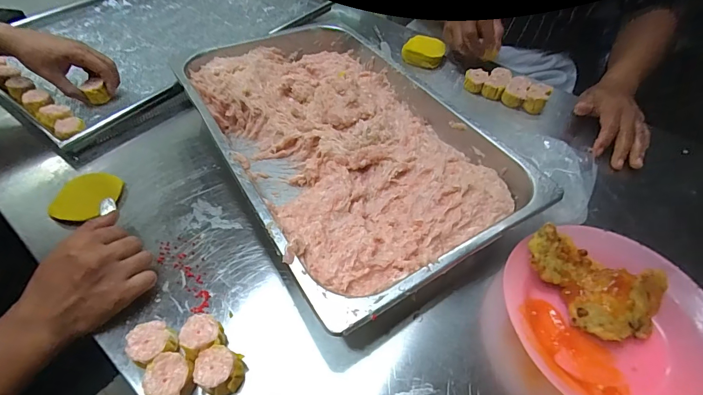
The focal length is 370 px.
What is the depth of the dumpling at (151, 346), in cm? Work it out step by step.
Edges: (127, 355), (175, 331)
Real size ≈ 5.2 cm
Apparent size = sqrt((175 - 127)^2 + (355 - 331)^2) = 54 px
Depth = focal length * real size / apparent size = 370 * 5.2 / 54 = 35.6 cm
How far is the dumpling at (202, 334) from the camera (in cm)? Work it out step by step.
Edges: (179, 345), (221, 324)
Real size ≈ 4.6 cm
Apparent size = sqrt((221 - 179)^2 + (345 - 324)^2) = 47 px
Depth = focal length * real size / apparent size = 370 * 4.6 / 47 = 36.2 cm
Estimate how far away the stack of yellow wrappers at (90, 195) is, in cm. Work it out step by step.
Edges: (47, 214), (123, 181)
Real size ≈ 10.8 cm
Apparent size = sqrt((123 - 47)^2 + (214 - 181)^2) = 83 px
Depth = focal length * real size / apparent size = 370 * 10.8 / 83 = 48.1 cm
